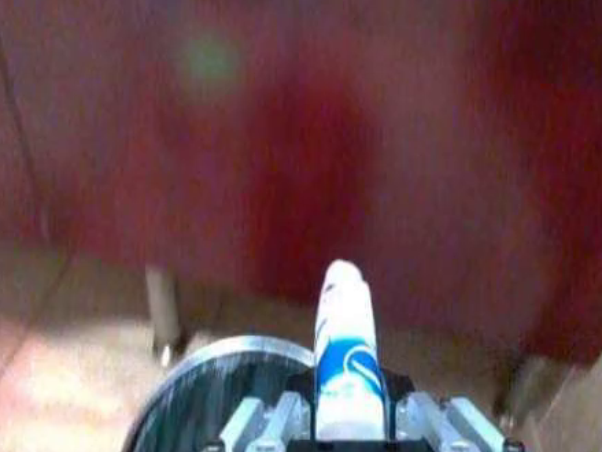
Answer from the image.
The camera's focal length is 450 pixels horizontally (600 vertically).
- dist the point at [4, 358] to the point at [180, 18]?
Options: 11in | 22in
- 22in
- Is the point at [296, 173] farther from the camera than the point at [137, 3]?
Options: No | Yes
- Yes
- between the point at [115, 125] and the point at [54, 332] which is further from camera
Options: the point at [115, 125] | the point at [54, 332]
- the point at [54, 332]
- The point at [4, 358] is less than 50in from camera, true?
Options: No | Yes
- Yes
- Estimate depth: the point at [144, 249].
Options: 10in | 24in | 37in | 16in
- 24in
